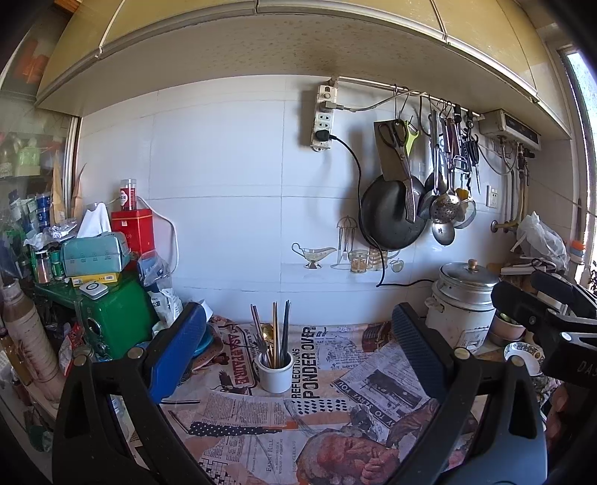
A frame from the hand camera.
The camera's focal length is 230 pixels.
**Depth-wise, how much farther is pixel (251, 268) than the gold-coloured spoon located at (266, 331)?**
14.0 centimetres.

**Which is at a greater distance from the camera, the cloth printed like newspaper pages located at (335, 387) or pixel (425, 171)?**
Pixel (425, 171).

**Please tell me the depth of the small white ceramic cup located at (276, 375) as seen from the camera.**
46.9 centimetres.

